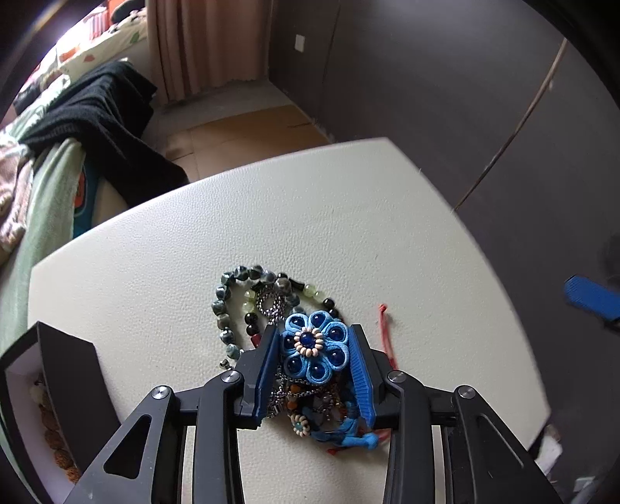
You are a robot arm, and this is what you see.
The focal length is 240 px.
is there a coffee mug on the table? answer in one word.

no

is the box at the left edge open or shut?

it's open, with some brown beads showing inside.

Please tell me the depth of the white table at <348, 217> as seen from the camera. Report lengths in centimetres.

Maybe 17.8cm.

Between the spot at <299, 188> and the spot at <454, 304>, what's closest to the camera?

Looks like the spot at <454, 304>.

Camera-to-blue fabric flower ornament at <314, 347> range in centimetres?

11.1cm.

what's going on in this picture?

a gripper with blue-lined jaws is at a blue flower-shaped ornament over a pile of beaded jewellery on a pale table, with a dark box off to the left.

